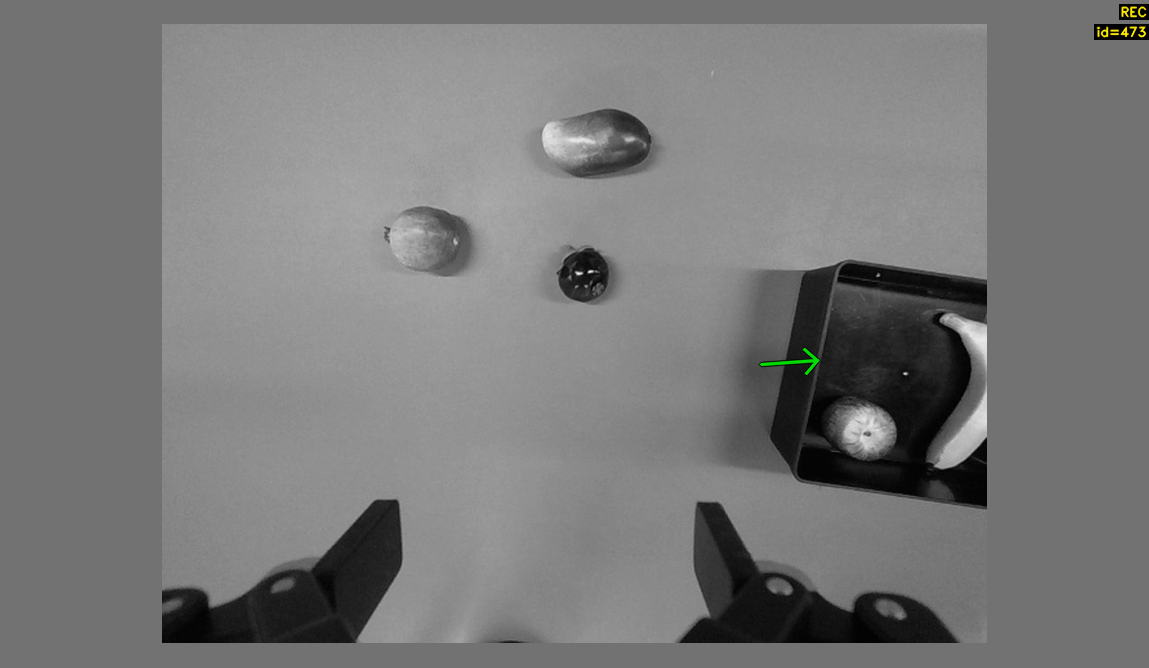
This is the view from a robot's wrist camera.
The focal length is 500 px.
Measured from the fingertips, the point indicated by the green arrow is 44.2 cm away.
